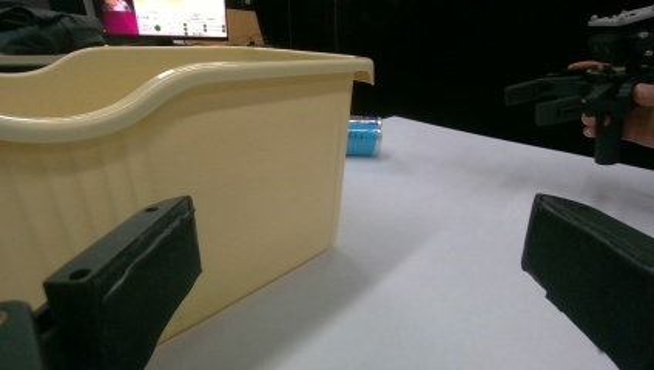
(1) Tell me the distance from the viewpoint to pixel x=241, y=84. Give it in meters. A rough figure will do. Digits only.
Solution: 0.17
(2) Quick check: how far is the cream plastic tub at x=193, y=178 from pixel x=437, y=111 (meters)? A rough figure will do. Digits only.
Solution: 0.98
